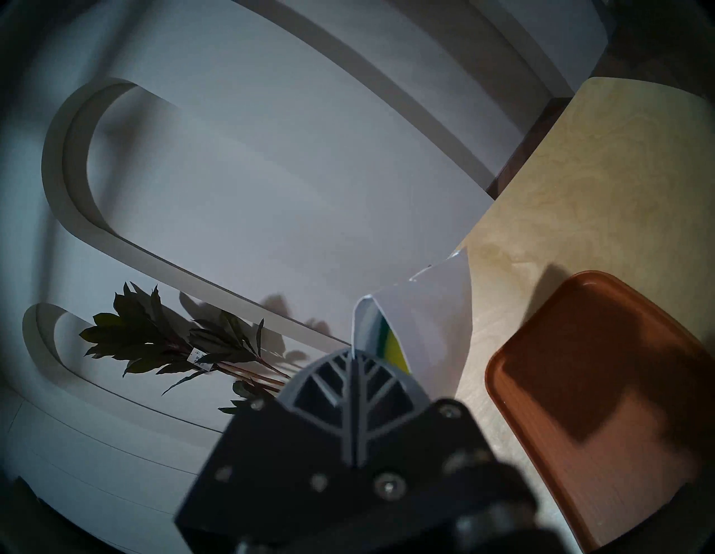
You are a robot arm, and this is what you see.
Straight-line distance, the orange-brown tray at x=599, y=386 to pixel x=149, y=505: 3.9 m.
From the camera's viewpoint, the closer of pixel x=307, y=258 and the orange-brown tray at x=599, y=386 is the orange-brown tray at x=599, y=386.
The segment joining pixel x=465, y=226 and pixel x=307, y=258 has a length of 0.9 m.
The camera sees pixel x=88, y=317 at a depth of 1.3 m.
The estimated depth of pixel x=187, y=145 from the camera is 1.2 m.
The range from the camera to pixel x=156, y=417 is 1.9 m.
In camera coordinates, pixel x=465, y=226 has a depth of 1.5 m.
